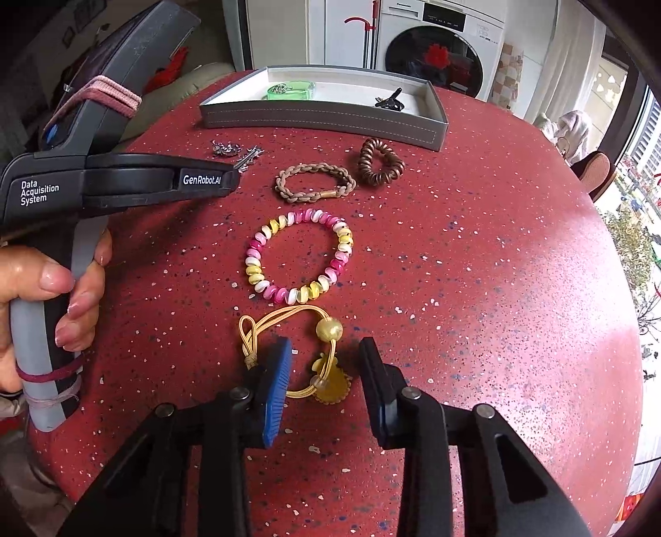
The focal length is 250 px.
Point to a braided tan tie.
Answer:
[314,182]

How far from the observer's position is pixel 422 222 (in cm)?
17.6

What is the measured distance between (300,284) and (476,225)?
0.149 metres

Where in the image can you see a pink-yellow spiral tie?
(300, 256)

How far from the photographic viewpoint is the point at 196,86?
649mm

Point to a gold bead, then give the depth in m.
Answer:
[330,329], 0.127 m

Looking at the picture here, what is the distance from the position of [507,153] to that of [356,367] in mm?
355

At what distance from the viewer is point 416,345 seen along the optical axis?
0.131 m

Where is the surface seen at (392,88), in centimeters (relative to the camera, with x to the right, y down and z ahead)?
(11.7, -33.0, 32.8)

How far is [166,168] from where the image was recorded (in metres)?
0.079

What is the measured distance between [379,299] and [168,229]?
16.8 cm

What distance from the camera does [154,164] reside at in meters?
0.073

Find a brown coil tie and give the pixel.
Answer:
(380,162)

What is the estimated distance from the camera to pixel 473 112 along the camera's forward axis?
322 millimetres

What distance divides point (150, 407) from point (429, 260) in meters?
0.198

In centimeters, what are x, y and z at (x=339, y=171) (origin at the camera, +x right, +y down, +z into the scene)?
(1.3, -9.0, 19.4)

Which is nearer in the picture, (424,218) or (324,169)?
(424,218)

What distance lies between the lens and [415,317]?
13.9 centimetres

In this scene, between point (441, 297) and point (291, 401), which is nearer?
point (291, 401)

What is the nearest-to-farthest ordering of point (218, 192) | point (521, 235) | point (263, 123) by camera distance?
1. point (218, 192)
2. point (521, 235)
3. point (263, 123)

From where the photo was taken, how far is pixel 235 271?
15.5cm
